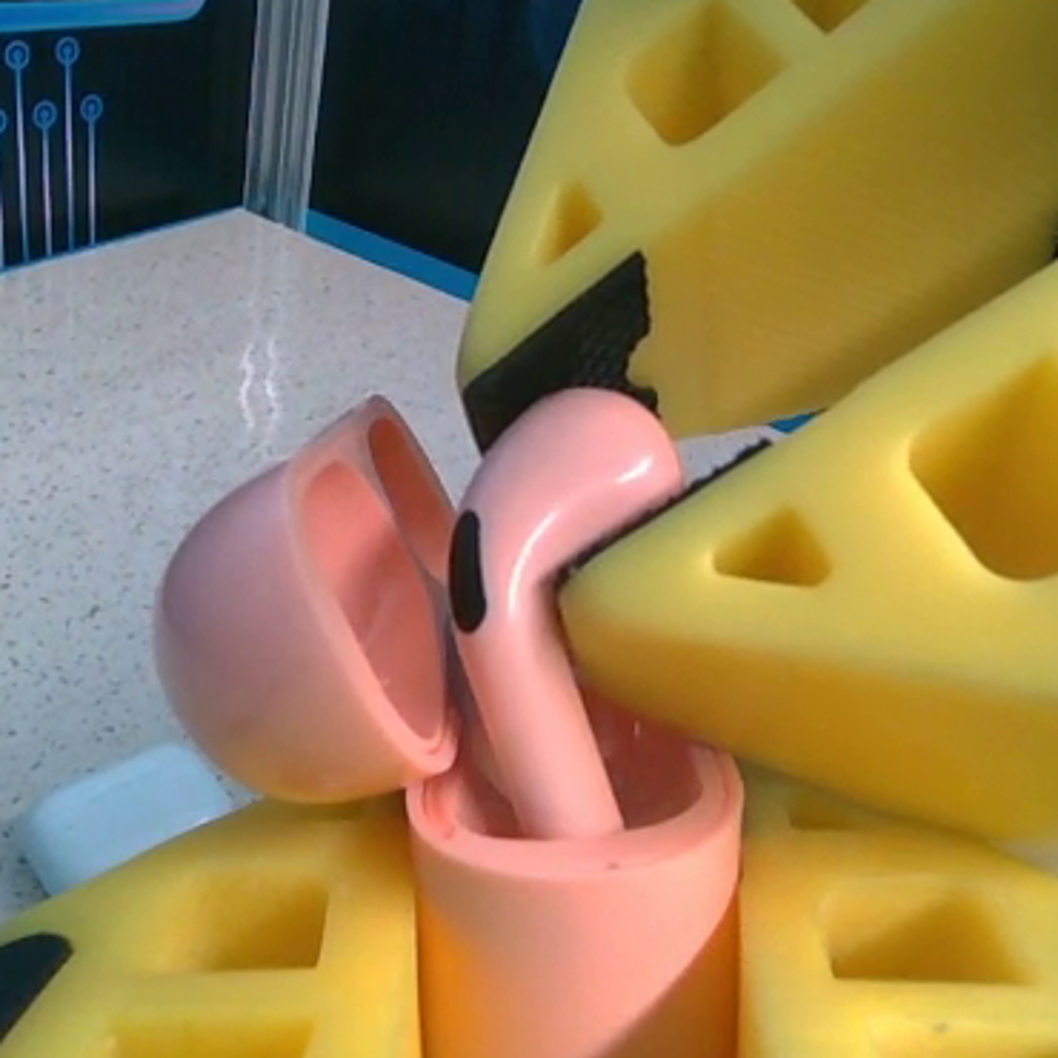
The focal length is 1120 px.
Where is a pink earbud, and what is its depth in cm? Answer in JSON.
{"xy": [544, 587], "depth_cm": 6.9}
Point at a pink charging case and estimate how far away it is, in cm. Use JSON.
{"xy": [573, 916], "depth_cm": 6.0}
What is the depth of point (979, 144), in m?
0.082
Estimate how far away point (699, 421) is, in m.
0.092
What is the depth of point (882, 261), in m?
0.087
